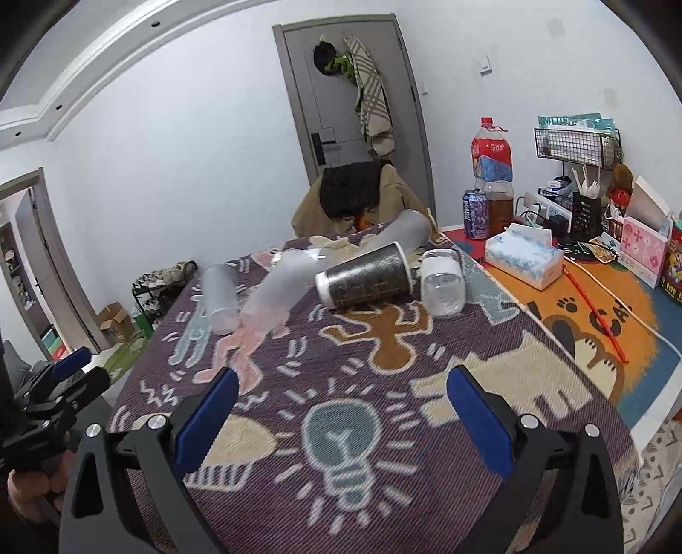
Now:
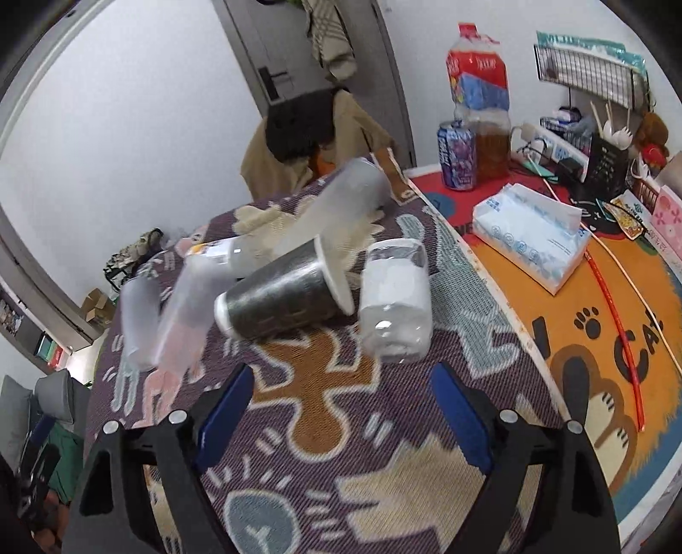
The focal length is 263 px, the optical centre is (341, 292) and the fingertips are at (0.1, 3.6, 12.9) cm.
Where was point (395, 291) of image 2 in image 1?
[444, 271]
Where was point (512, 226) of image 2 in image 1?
[510, 249]
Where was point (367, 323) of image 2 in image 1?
[428, 285]
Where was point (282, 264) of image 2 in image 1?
[372, 254]
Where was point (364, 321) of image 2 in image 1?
[426, 284]
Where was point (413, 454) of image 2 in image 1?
[461, 362]
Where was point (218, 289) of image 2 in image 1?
[307, 278]
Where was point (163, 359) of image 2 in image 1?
[248, 323]
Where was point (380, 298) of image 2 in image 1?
[436, 272]
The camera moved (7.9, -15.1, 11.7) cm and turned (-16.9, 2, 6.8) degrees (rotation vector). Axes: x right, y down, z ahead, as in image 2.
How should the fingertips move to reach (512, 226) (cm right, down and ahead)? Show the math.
In image 1: (510, 249)
Lens distortion: too large to triangulate
Estimated depth ≈ 24.7 cm
Right of the camera ≈ 19.7 cm
Down from the camera ≈ -7.5 cm
From the fingertips = (right, down, depth) - fingertips = (19.7, -7.5, 24.7) - (0.1, 3.6, 12.9) = (19.6, -11.1, 11.8) cm
Is that point where the fingertips would close? no
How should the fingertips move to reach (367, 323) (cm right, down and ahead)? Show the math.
In image 1: (428, 285)
Lens distortion: small
Corrected for the turn = (428, 285) rotated by (16.9, -2, -6.8) degrees = (416, 195)
Shift in y = 195 - 323 = -128 px
Pixels from centre = 195 - 292 = -97 px
Depth = (focal length × move down - pixels from centre × move ahead) / shift = (263 × (-15.1) - (-97) × 11.7) / (-128) = (-3971.3 - (-1134.9)) / (-128) = -2836.4 / (-128) = 22.2 cm
Right of the camera = (x - centre x) × depth / focal length = (367 - 341) × 22.2 / 263 = 2.2 cm
Down from the camera = (y - centre y) × depth / focal length = (323 - 292) × 22.2 / 263 = 2.6 cm
From the fingertips = (right, down, depth) - fingertips = (2.2, 2.6, 22.2) - (0.1, 3.6, 12.9) = (2.1, -1.0, 9.3) cm
Is that point where the fingertips would close? no
